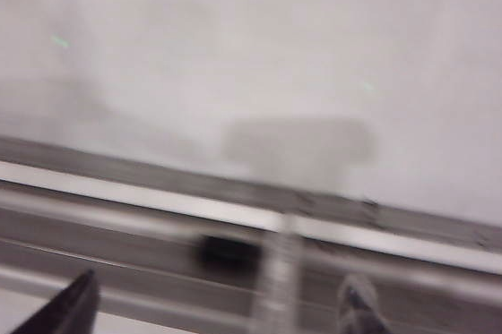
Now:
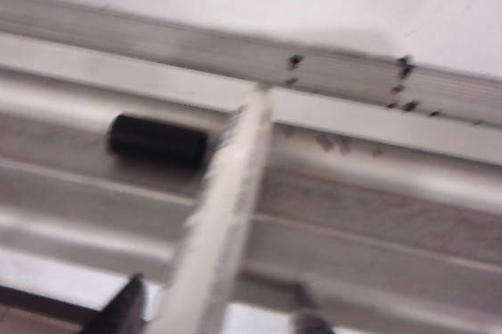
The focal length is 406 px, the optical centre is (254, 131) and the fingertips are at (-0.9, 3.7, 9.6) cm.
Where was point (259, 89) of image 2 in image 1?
[283, 214]
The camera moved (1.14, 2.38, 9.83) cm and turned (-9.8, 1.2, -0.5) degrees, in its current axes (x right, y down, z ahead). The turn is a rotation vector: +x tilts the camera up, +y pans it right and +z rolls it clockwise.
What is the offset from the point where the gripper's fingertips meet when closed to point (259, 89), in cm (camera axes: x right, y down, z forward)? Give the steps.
In image 1: (283, 214)
Lens distortion: small
Without the rotation = (283, 214) rotated by (9.8, -1.2, 0.5) degrees = (274, 144)
Parallax in y = 144 − 89 = 55 px
Pixels from centre = 144 − 131 = 13 px
Depth = (focal length × move down − pixels from centre × move ahead) ÷ parallax = (406 × 2.38 − 13 × 9.83) ÷ 55 = (966.28 − 127.79) ÷ 55 = 838.49 ÷ 55 = 15.2 cm
Right of the camera = (x − centre x) × depth ÷ focal length = (259 − 254) × 15.2 ÷ 406 = 0.2 cm
Down from the camera = (y − centre y) × depth ÷ focal length = (89 − 131) × 15.2 ÷ 406 = -1.6 cm
From the fingertips = (right, down, depth) − fingertips = (0.2, -1.6, 15.2) − (-0.9, 3.7, 9.6) = (1.1, -5.3, 5.6) cm
Would closing now pinch that exact spot? no
